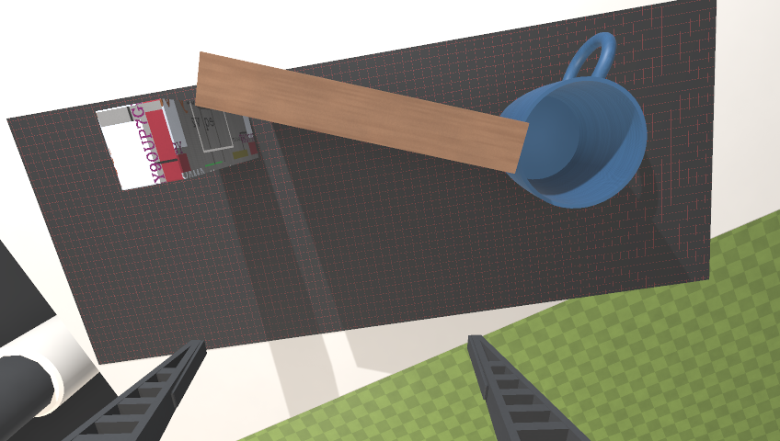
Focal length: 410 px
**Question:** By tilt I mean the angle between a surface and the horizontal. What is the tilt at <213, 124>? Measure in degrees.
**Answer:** 90 deg

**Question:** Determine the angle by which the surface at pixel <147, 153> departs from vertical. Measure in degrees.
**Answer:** 90 deg

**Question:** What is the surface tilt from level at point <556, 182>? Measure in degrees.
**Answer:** 84 deg

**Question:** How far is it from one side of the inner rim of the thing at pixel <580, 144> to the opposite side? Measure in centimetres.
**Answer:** 9 cm

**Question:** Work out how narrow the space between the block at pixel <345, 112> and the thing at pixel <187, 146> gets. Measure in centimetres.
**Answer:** 2 cm

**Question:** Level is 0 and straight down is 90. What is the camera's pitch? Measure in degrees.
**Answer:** 76 deg

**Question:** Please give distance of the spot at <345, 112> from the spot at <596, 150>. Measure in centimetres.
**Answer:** 24 cm

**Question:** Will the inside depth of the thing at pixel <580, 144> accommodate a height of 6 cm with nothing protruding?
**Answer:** Yes

